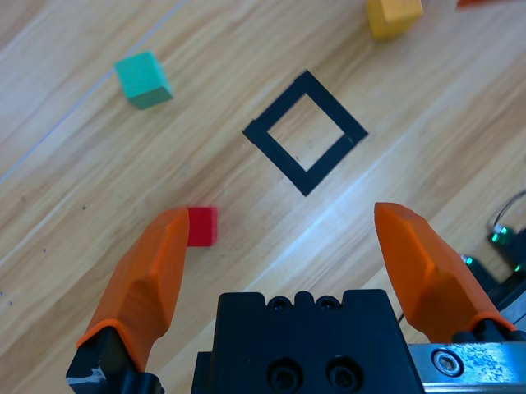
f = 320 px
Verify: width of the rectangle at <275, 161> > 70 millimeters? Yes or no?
yes
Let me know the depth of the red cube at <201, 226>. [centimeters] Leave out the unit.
32.5
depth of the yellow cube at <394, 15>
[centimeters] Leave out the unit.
32.5
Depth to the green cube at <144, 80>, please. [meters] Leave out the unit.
0.324
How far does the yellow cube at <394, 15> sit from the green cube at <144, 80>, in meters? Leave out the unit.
0.261
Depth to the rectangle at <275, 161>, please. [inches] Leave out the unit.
14.4
